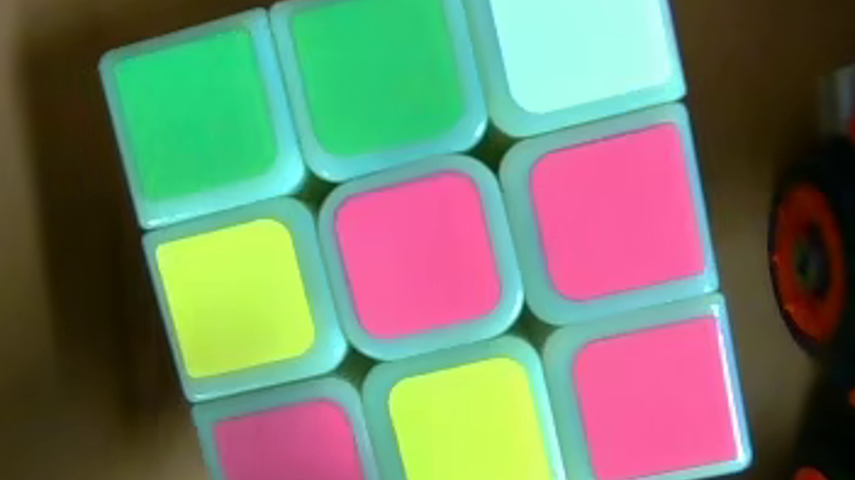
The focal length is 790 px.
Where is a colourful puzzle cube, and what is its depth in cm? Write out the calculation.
Pixel: (417, 235)
Edge pixels: (329, 279), (509, 237)
Size in the image = √((509 − 329)² + (279 − 237)²) = 185 px
Actual size ≈ 2.0 cm
Depth = focal length × actual size / size in the image = 790 × 2.0 / 185 = 8.5 cm
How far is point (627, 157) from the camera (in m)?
0.082
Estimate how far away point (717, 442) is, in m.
0.085
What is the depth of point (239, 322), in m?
0.088
